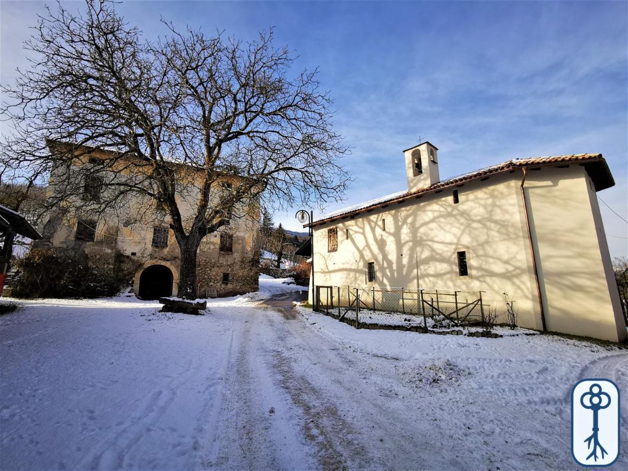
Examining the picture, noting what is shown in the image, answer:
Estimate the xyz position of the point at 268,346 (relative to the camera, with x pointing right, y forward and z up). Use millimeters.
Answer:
(-1149, 6703, -2776)

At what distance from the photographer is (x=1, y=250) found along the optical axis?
10180 mm

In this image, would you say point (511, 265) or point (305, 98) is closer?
point (511, 265)

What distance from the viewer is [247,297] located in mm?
19312

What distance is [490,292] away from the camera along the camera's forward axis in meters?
10.4

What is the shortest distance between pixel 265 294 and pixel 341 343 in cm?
1514

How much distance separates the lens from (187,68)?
34.2ft

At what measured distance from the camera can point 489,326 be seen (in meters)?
8.29

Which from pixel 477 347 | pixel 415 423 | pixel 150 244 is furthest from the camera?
pixel 150 244

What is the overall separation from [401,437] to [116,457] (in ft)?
9.09

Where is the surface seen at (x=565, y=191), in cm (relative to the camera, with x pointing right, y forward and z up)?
(900, 956, 158)

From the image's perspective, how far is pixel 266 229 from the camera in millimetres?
14375

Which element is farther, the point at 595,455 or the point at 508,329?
the point at 508,329

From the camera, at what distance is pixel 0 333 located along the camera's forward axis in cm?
629

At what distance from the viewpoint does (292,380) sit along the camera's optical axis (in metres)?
4.46

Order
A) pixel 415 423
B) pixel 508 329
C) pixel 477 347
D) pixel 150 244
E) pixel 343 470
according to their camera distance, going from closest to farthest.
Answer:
1. pixel 343 470
2. pixel 415 423
3. pixel 477 347
4. pixel 508 329
5. pixel 150 244

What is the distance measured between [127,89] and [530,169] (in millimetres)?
14366

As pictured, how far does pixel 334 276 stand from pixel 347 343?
962 centimetres

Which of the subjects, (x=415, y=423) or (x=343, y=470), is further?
(x=415, y=423)

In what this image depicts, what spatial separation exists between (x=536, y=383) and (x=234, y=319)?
9120 mm

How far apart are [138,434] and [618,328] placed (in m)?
12.5

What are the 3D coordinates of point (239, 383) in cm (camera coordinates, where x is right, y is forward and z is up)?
(-119, 426, -236)

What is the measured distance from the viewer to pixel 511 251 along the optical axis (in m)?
10.0
